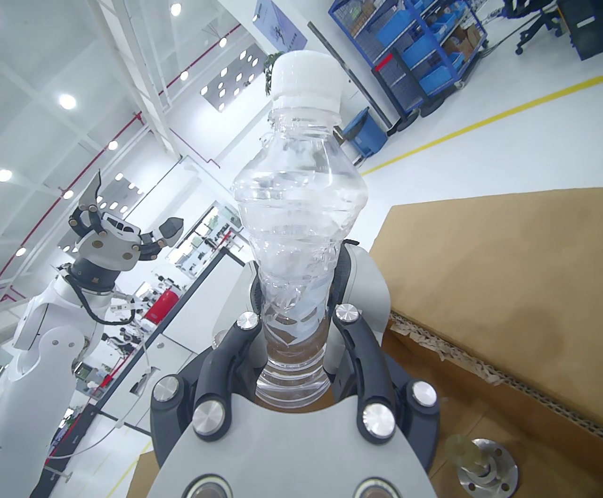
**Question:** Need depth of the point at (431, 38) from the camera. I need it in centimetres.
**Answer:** 230.8cm

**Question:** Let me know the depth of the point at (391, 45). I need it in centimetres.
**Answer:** 262.8cm

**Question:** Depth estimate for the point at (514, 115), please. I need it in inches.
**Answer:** 57.8in

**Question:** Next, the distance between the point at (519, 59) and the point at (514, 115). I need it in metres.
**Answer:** 1.172m

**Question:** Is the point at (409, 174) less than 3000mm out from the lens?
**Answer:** yes

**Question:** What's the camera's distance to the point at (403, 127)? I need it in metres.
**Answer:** 3.032m

